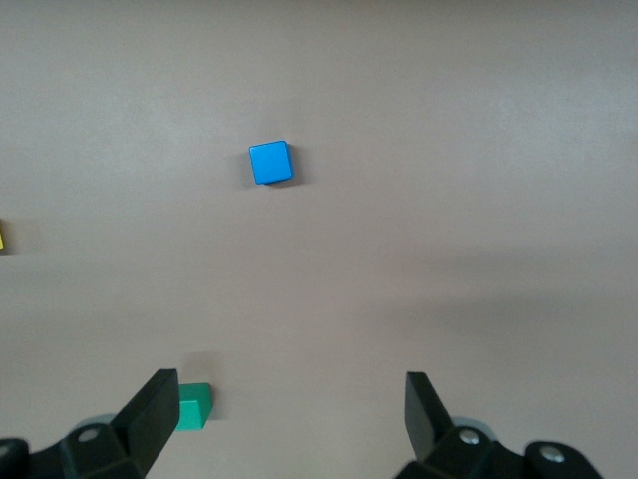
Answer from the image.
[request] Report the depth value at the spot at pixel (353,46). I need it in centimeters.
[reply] 52.2 cm.
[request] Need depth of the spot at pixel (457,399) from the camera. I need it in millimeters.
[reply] 609 mm.
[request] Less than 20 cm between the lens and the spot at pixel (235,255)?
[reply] No.
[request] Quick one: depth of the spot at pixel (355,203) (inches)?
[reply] 22.0 in.
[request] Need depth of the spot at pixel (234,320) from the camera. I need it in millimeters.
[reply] 590 mm.
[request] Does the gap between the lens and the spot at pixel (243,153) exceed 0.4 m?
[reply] Yes.
